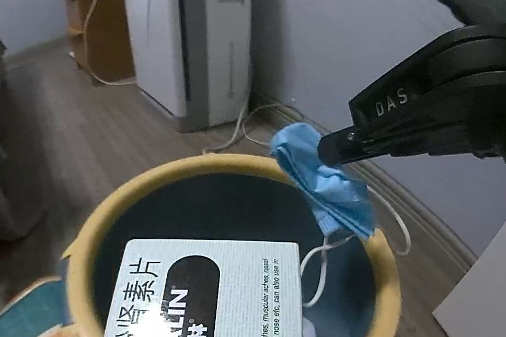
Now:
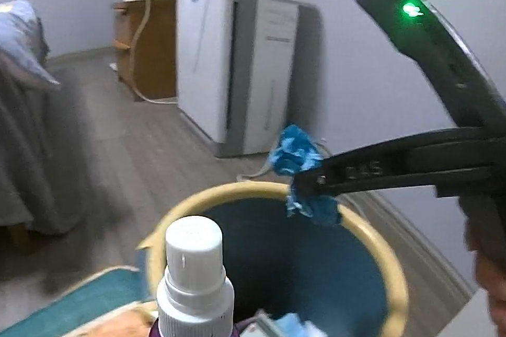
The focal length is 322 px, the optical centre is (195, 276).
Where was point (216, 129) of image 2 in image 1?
[175, 103]
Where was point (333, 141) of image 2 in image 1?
[302, 100]
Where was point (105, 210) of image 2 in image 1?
[65, 204]
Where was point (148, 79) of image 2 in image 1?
[104, 62]
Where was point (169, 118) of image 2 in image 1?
[129, 98]
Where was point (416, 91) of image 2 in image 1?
[389, 38]
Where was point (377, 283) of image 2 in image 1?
[361, 265]
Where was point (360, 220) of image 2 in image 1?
hidden
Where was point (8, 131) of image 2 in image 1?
out of view
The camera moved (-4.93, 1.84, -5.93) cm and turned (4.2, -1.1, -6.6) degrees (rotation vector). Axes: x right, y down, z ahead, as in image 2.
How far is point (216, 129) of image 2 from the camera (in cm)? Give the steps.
In image 1: (175, 103)
Lens distortion: too large to triangulate
Depth: about 89.5 cm
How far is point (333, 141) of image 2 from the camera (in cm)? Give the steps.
In image 1: (302, 100)
Lens distortion: too large to triangulate
Depth: about 82.4 cm
